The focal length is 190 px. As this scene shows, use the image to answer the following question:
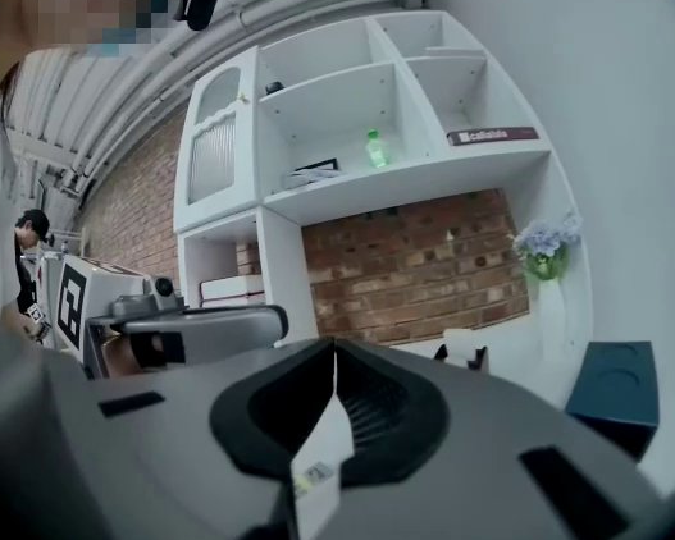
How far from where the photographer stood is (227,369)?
69mm

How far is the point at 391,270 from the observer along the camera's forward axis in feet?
2.093

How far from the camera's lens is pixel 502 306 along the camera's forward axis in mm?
555

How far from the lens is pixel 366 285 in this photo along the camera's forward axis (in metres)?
0.657

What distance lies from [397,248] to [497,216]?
1.267 feet

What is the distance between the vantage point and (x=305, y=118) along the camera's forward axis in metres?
0.495

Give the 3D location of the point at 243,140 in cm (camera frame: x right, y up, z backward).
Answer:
(-23.1, 31.2, -38.2)

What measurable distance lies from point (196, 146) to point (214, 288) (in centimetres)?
43.2

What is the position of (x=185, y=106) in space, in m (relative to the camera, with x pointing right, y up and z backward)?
(-1.142, 1.169, -0.896)

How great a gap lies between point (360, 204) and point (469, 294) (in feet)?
1.554

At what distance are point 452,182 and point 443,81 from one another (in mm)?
334

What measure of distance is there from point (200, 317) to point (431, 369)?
11.9cm

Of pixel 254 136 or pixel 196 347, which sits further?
pixel 254 136

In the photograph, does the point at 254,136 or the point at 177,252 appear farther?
the point at 177,252

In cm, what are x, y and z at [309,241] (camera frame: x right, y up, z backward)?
(-10.4, 10.5, -69.8)

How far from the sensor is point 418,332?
0.622 metres

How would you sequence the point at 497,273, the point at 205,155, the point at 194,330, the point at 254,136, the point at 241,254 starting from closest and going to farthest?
the point at 194,330, the point at 254,136, the point at 205,155, the point at 497,273, the point at 241,254

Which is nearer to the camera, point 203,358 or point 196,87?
point 203,358

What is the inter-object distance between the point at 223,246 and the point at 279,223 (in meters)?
0.271

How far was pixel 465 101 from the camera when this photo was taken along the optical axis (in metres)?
0.445

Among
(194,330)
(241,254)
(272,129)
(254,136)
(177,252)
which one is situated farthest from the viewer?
(177,252)

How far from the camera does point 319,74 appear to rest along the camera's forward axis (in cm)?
54.1

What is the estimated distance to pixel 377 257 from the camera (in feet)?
2.123
